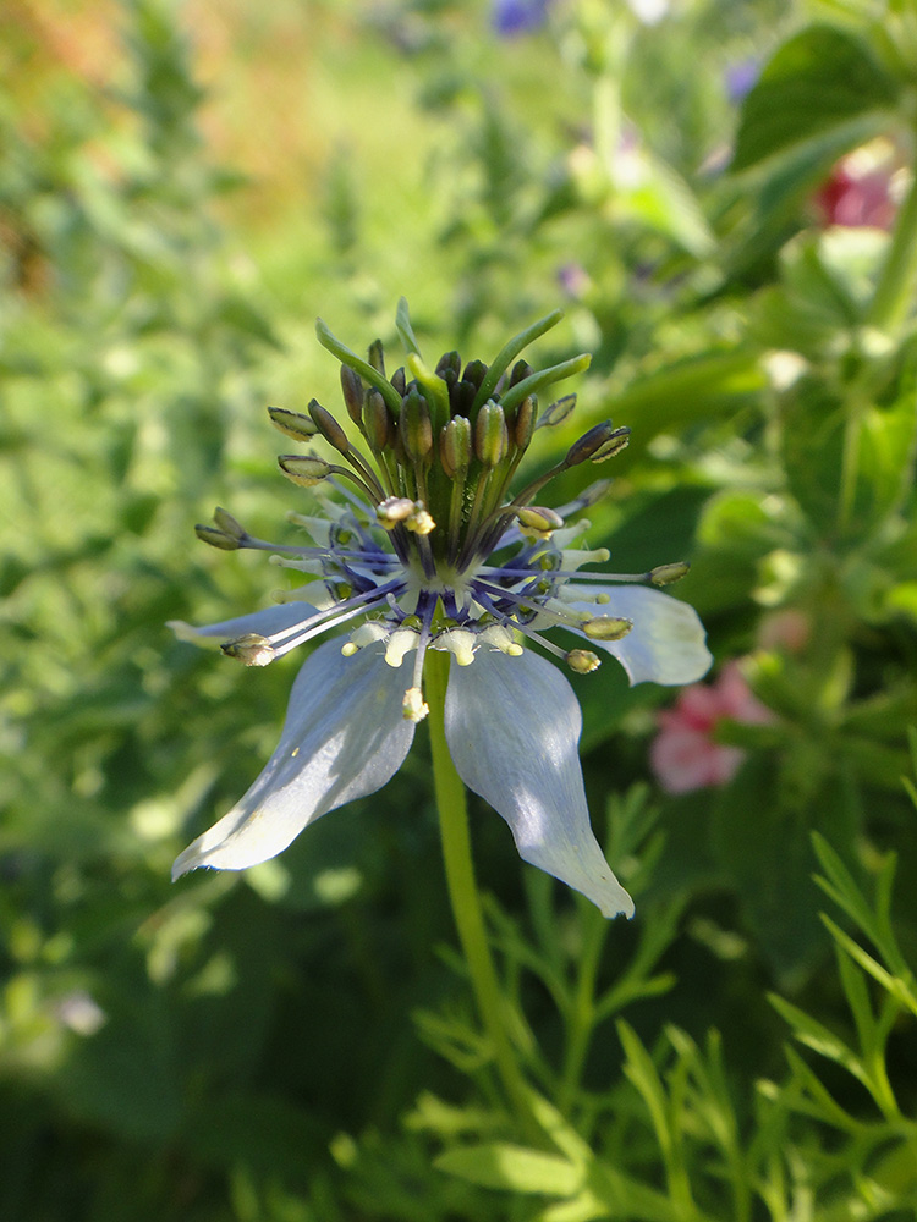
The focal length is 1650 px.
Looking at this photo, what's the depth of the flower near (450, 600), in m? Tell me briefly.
Approximately 0.113m.
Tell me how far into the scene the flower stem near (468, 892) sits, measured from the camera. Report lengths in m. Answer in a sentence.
The depth is 0.112m.
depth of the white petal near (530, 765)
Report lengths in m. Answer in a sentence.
The camera is 0.107m from the white petal near (530, 765).
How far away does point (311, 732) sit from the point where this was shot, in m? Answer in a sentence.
Point (311, 732) sits about 0.110m away.
